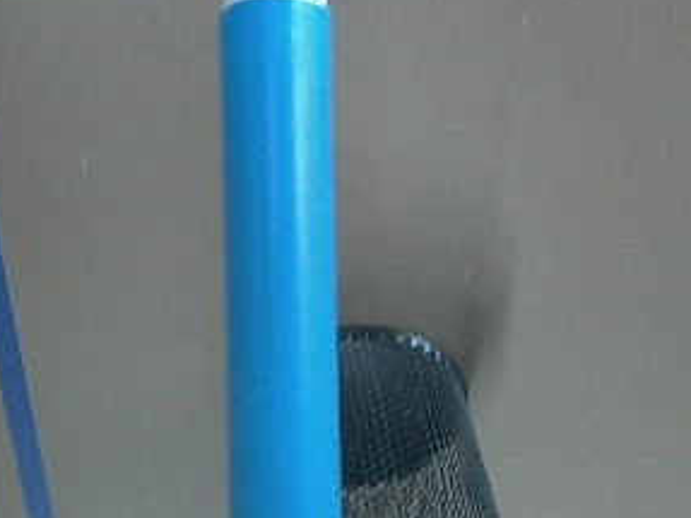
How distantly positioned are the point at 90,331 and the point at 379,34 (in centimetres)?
14.5

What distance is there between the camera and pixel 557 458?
18.17 inches

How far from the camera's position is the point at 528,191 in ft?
1.231

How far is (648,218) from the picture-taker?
1.273 feet

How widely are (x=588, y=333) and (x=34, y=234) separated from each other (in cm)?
20.2

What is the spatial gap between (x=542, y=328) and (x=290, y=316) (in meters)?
0.283

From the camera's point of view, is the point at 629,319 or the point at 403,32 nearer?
the point at 403,32

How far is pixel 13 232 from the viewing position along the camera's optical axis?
13.93 inches

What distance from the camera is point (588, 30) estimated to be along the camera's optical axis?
34.0 centimetres

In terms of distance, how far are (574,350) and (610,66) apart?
11.8cm

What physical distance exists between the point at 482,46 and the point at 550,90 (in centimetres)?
2.8

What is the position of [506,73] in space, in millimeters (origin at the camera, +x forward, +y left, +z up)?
(346, -48, 56)

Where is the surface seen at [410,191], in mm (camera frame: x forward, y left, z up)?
(369, -21, 22)

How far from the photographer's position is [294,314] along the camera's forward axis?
0.469 feet

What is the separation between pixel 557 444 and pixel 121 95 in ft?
0.757

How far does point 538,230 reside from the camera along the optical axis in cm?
38.6

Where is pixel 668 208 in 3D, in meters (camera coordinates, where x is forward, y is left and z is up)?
(0.387, -0.106, 0.017)

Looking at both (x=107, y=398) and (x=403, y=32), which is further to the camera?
(x=107, y=398)

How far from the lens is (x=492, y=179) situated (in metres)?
0.370

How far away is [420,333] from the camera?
409 mm
